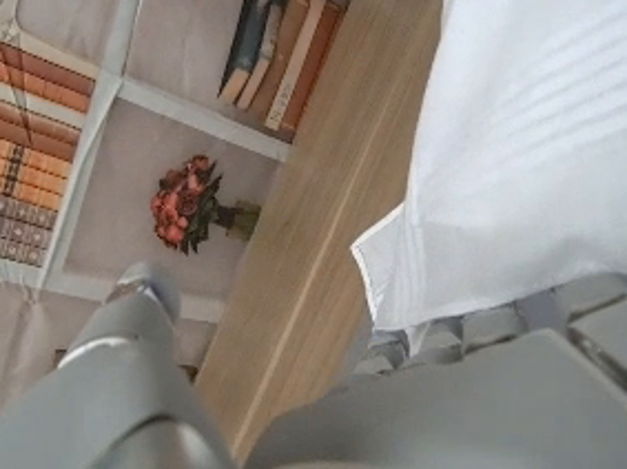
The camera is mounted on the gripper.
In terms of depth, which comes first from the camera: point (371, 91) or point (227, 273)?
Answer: Point (371, 91) is nearer the lens.
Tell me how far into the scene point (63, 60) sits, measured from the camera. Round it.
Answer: Close to 17 inches.
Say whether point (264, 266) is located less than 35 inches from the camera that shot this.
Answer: Yes
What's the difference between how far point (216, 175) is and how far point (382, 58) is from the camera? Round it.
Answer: Approximately 4 inches.
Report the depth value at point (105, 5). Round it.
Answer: I'd say 17 inches.
